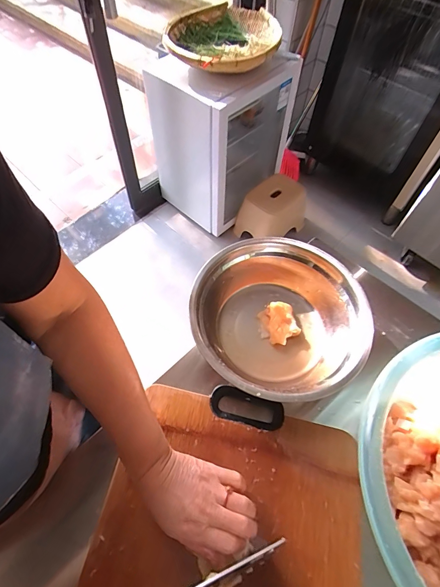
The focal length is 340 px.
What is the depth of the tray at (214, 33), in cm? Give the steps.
Endpoints: (165, 27), (278, 48)
Physical size ≈ 30.1 cm
Apparent size = √((278 - 165)² + (48 - 27)²) = 115 px
Distance from the camera = focal length · physical size / apparent size = 340 · 30.1 / 115 = 89.0 cm
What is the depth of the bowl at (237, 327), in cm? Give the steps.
Endpoints: (189, 320), (373, 320)
Physical size ≈ 27.1 cm
Apparent size = 373 - 189 = 184 px
Distance from the camera = focal length · physical size / apparent size = 340 · 27.1 / 184 = 50.1 cm
